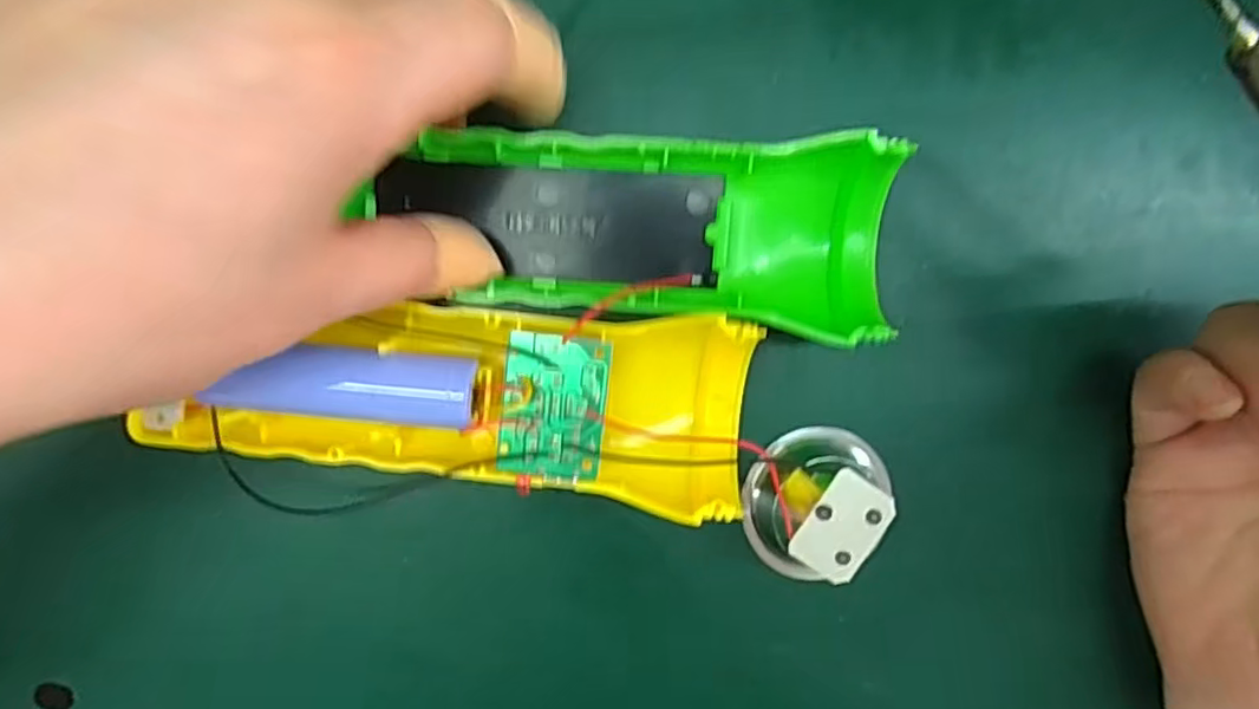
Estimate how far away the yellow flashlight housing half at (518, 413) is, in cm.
19.6
